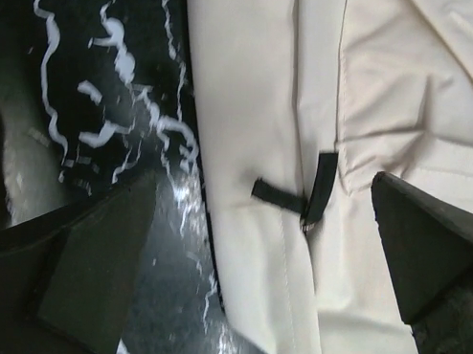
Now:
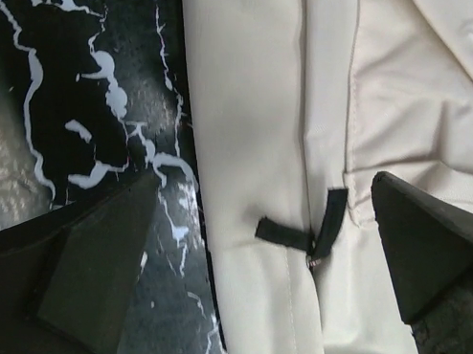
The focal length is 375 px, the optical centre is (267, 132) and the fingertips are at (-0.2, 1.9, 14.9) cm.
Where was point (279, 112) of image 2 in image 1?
[273, 82]
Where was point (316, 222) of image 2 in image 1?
[308, 187]
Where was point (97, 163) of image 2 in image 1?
[106, 122]
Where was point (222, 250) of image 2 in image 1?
[220, 210]
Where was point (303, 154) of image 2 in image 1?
[296, 121]
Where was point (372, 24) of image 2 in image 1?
[360, 2]
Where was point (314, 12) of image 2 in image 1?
out of view
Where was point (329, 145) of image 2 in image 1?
[321, 115]
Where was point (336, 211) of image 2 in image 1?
[327, 174]
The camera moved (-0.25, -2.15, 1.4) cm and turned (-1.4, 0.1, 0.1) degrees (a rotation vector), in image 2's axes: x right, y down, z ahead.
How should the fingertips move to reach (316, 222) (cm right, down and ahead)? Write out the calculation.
In image 1: (308, 187)
Lens distortion: small
With the camera's turn undone = (308, 187) rotated by (1.4, -0.1, -0.1) degrees = (307, 178)
Parallax in y = 178 - 222 = -44 px
Pixels from centre = 178 - 132 = 46 px
Depth = (focal length * move down - pixels from centre * move ahead) / parallax = (375 * (-2.15) - 46 * 1.4) / (-44) = (-806.25 - 64.4) / (-44) = -870.65 / (-44) = 19.8 cm
Right of the camera = (x - centre x) * depth / focal length = (316 - 267) * 19.8 / 375 = 2.6 cm
Down from the camera = (y - centre y) * depth / focal length = (222 - 132) * 19.8 / 375 = 4.8 cm
From the fingertips = (right, down, depth) - fingertips = (2.6, 4.8, 19.8) - (-0.2, 1.9, 14.9) = (2.8, 2.9, 4.9) cm
Would the fingertips close on that exact spot? no
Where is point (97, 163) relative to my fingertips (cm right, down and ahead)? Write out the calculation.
In image 1: (106, 122)
Lens distortion: small
With the camera's turn undone = (106, 122) rotated by (1.4, -0.1, -0.1) degrees = (105, 113)
Parallax in y = 113 - 163 = -50 px
Pixels from centre = 113 - 132 = -19 px
Depth = (focal length * move down - pixels from centre * move ahead) / parallax = (375 * (-2.15) - (-19) * 1.4) / (-50) = (-806.25 - (-26.6)) / (-50) = -779.65 / (-50) = 15.6 cm
Right of the camera = (x - centre x) * depth / focal length = (97 - 267) * 15.6 / 375 = -7.1 cm
Down from the camera = (y - centre y) * depth / focal length = (163 - 132) * 15.6 / 375 = 1.3 cm
From the fingertips = (right, down, depth) - fingertips = (-7.1, 1.3, 15.6) - (-0.2, 1.9, 14.9) = (-6.9, -0.6, 0.7) cm
Would the fingertips close on that exact spot? no
